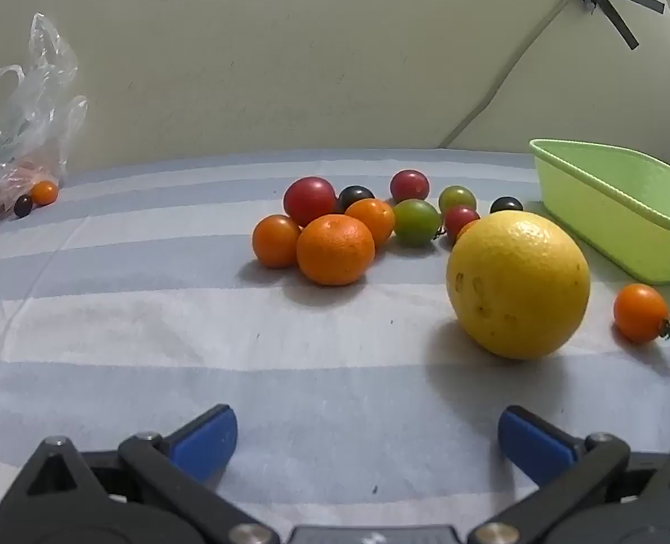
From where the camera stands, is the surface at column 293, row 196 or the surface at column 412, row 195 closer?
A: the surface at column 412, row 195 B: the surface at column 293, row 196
B
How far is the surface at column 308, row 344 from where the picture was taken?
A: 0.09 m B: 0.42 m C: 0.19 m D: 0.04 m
C
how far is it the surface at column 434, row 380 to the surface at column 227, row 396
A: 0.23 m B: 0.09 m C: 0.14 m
B
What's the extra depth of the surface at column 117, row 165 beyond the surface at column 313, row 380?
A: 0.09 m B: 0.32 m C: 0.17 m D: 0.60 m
B
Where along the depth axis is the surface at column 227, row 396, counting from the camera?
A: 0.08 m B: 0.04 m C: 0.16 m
C
